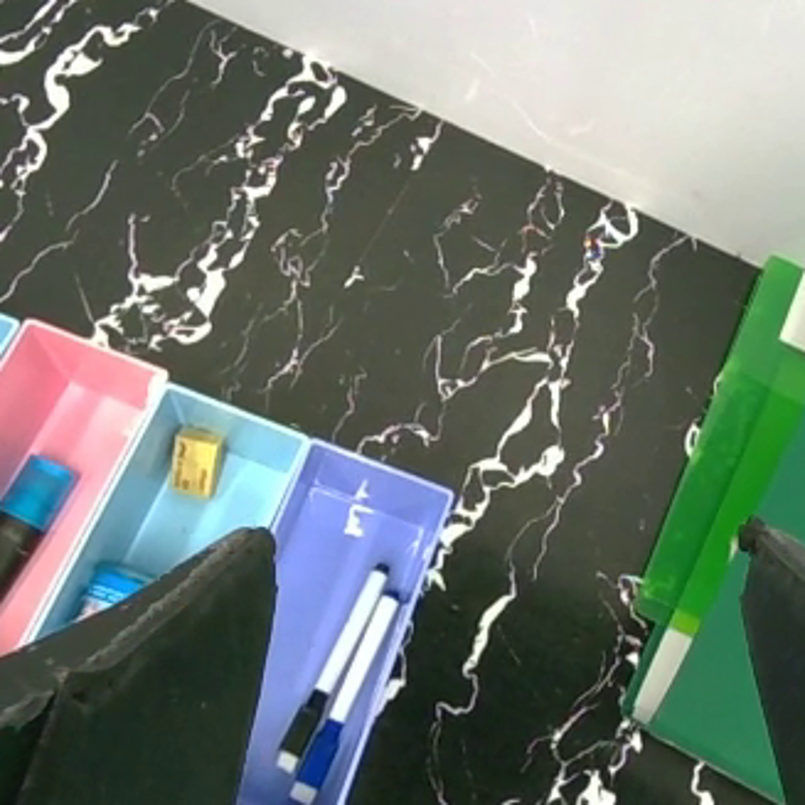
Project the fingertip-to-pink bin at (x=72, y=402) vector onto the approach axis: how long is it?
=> ~0.263 metres
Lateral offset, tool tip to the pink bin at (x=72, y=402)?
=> left: 0.234 metres
